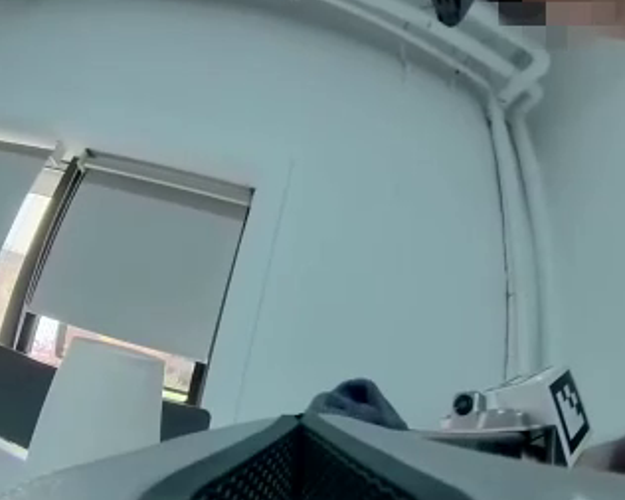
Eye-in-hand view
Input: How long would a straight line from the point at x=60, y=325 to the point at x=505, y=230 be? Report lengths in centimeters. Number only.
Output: 191.2
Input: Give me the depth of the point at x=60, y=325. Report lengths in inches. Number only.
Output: 35.6
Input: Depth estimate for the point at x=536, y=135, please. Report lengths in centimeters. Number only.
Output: 141.2
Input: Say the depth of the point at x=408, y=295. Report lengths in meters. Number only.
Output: 0.997
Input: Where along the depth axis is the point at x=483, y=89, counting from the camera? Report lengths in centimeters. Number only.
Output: 158.0
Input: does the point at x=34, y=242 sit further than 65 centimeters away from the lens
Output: Yep
